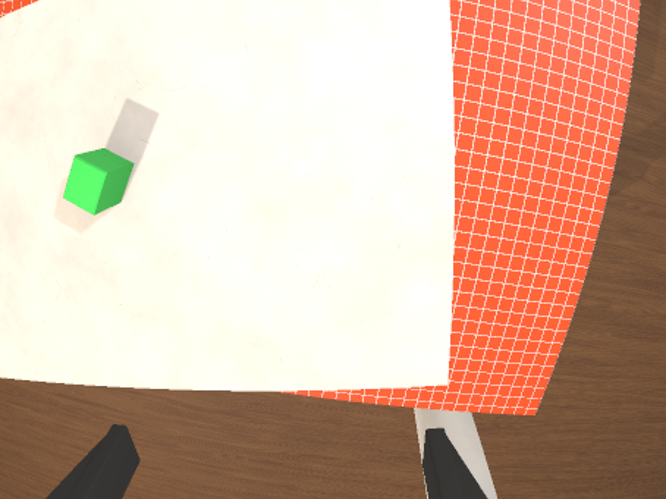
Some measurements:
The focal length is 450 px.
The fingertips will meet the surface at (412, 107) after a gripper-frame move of 3 inches to the right, 4 inches up and 9 inches forward.
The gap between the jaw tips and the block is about 10 inches.
